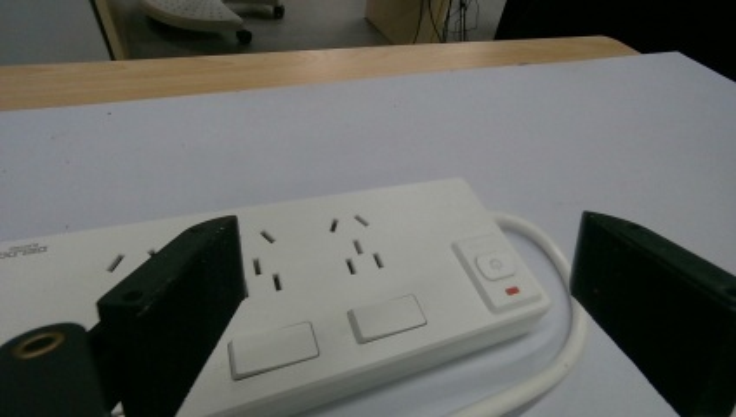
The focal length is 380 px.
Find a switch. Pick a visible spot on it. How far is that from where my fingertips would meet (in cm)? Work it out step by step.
Where the fingertips would meet: at (402, 230), depth ≈ 11.2 cm
Switch: at (266, 351), depth ≈ 13.0 cm
Ahead = object depth - fingertip depth = 13.0 - 11.2 = 1.8 cm
Right of the fingertips ≈ -4.5 cm
Down from the fingertips ≈ 4.3 cm
Total distance = √(ahead² + right² + down²) = √(1.8² + (-4.5)² + 4.3²) = 6.5 cm
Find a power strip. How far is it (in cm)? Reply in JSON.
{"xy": [391, 284], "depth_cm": 15.8}
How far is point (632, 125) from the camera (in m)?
0.356
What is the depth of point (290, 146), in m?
0.246
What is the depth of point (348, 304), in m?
0.148
